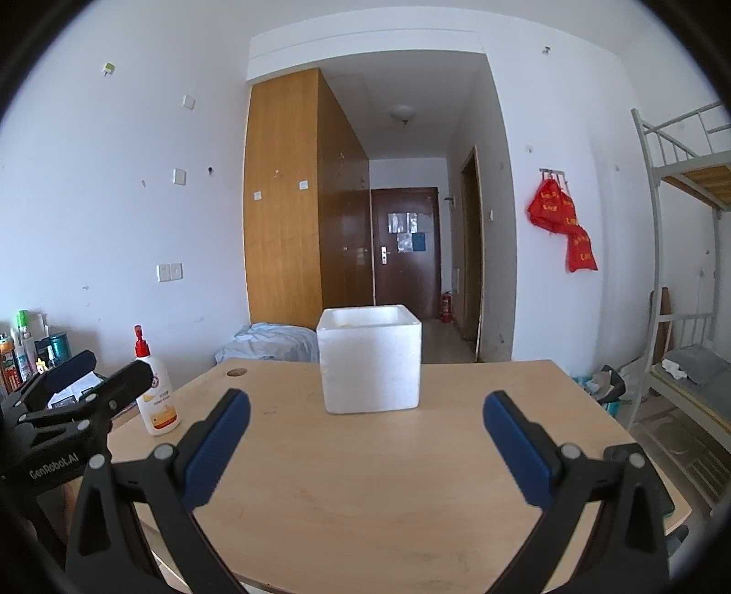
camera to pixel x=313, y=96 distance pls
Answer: 5.1 ft
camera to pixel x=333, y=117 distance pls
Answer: 6.5 ft
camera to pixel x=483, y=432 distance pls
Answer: 1.3 ft
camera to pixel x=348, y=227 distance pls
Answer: 8.6 ft
